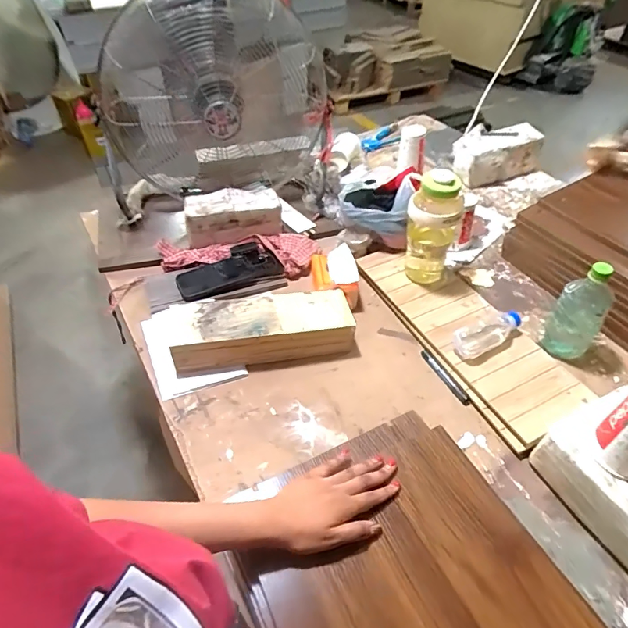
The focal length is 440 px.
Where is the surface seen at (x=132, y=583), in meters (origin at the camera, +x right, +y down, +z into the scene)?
(-0.091, 0.135, 0.220)

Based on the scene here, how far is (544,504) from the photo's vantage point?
0.680m

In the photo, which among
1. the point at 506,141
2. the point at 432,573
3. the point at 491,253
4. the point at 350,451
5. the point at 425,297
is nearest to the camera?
the point at 432,573

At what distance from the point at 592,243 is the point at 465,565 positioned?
734 mm

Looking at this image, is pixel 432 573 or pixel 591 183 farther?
pixel 591 183

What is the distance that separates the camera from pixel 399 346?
0.902m

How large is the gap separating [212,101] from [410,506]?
35.65 inches

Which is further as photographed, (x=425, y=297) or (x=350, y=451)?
(x=425, y=297)

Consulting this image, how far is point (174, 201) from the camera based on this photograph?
1266 millimetres

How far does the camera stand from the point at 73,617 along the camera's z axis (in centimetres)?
20.3

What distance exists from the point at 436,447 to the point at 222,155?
3.742ft

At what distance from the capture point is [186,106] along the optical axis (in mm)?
1061

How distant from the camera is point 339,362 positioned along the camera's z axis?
0.873 m

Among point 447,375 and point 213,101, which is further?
point 213,101

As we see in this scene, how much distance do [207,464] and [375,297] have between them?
1.712 feet

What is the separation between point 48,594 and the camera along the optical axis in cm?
20.2

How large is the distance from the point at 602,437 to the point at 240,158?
1181 millimetres

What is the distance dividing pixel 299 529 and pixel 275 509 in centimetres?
3.6

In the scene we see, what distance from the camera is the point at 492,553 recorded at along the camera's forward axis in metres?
0.537

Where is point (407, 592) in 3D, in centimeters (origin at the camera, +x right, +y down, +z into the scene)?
(10.6, 31.6, 50.0)

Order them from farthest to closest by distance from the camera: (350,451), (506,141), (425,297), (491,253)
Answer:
(506,141) > (491,253) > (425,297) > (350,451)

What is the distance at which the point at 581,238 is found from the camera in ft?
3.118

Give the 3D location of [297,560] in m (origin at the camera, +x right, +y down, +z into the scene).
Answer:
(-0.018, 0.280, 0.500)
